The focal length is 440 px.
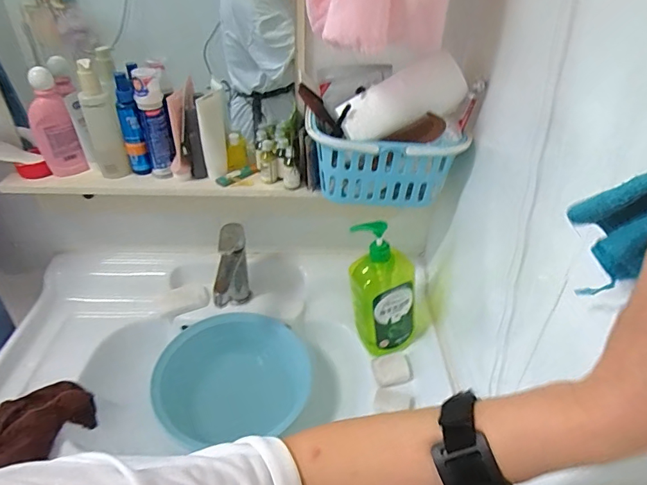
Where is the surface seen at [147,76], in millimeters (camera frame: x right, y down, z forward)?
(-282, -267, 716)

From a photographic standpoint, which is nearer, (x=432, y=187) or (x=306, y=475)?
(x=306, y=475)

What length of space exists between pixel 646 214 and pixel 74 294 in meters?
0.96

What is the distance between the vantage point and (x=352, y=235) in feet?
3.17

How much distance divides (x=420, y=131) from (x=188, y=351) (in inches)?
23.62

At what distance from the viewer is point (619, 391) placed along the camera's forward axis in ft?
0.82

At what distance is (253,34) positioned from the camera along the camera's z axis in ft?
4.23

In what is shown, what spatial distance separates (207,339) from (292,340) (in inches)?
6.71

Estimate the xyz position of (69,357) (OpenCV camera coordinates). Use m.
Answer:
(-0.472, 0.214, 0.825)

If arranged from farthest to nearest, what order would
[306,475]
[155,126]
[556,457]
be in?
[155,126] → [306,475] → [556,457]

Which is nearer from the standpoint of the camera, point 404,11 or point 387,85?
point 404,11

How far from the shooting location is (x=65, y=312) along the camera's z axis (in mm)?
889

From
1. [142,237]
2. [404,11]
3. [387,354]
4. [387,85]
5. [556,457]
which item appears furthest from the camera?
[142,237]

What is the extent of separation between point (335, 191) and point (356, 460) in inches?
19.30

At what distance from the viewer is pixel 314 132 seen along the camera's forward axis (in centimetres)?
67.5

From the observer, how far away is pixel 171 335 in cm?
88.4

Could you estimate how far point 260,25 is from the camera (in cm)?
125.1

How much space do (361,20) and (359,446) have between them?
1.442ft

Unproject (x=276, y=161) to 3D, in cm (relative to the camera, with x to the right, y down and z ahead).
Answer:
(-8.0, -13.9, 76.6)

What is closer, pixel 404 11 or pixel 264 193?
pixel 404 11

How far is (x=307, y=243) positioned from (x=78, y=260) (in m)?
0.49

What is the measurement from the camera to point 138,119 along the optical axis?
730 mm

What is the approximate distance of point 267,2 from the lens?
122.5cm
